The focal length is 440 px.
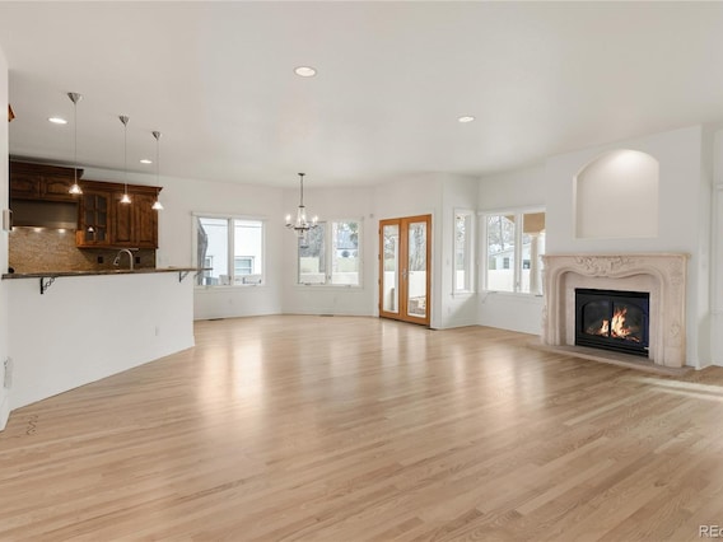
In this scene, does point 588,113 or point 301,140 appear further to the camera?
point 301,140

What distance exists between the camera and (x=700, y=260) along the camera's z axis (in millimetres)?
5196

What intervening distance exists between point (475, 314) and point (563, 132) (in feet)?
13.6

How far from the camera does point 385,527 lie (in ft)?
6.98

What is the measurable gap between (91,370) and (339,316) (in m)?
5.74

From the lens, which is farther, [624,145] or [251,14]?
[624,145]

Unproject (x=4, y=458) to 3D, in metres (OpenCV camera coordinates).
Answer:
(-2.30, 1.21, 2.90)

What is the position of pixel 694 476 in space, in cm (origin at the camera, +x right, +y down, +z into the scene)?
(202, 125, 260)

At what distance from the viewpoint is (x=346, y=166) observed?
7.65 metres

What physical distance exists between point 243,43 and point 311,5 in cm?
78

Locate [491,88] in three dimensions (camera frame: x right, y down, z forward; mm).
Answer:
(1236, -1727, 4109)

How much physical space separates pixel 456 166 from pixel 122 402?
601cm

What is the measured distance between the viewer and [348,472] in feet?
8.78

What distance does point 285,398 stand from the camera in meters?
4.11

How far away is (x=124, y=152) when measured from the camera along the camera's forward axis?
6929 millimetres

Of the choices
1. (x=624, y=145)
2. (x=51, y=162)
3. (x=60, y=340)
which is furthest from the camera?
(x=51, y=162)

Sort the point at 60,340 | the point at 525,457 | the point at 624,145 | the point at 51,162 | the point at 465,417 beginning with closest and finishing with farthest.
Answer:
the point at 525,457 < the point at 465,417 < the point at 60,340 < the point at 624,145 < the point at 51,162

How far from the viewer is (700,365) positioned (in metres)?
5.25

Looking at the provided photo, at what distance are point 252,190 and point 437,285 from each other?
15.5 ft

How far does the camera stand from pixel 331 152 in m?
6.66

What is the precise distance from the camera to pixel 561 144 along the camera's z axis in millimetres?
6036

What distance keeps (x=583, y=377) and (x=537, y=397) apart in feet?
3.61

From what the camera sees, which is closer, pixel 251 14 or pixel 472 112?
pixel 251 14
